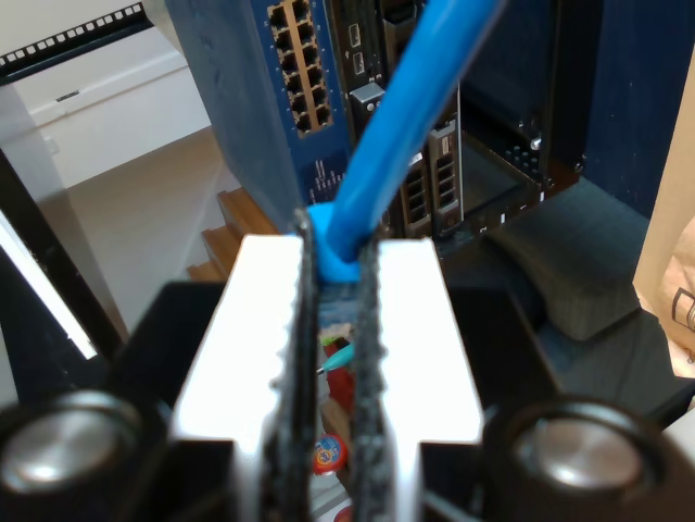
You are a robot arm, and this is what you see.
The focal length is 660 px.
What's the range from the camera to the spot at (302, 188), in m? The spot at (302, 188) sits about 0.452 meters away.
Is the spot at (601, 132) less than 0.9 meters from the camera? Yes.
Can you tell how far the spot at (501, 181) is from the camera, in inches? It's 24.4 inches away.
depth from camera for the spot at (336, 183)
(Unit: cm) Somewhere near 46.2 centimeters.
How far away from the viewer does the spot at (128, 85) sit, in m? It's roughly 3.022 meters from the lens.
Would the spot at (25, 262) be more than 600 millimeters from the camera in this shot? No.
